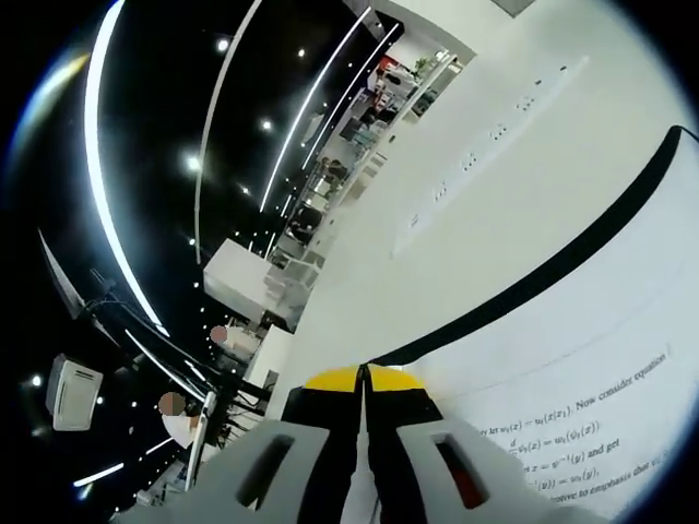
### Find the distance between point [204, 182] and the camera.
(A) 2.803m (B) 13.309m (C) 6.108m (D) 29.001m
A

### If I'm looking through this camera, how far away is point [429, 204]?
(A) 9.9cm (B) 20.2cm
B

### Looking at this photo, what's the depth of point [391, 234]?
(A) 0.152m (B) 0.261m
B

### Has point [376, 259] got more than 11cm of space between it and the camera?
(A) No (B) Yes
B

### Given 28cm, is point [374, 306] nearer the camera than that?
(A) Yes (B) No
A

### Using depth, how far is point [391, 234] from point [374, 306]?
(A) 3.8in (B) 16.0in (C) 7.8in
A

